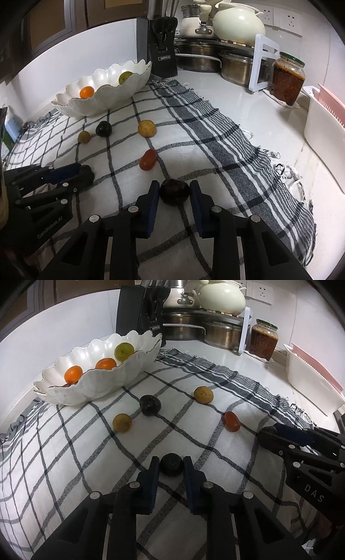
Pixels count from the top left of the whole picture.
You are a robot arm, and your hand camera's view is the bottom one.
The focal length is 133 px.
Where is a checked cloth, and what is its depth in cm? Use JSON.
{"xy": [64, 452], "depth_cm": 13.4}
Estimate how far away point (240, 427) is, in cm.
15.6
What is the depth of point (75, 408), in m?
0.189
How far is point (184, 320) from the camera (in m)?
0.353
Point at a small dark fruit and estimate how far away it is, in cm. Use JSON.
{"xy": [171, 464], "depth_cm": 11.7}
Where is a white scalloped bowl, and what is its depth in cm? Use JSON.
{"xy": [103, 383], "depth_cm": 15.3}
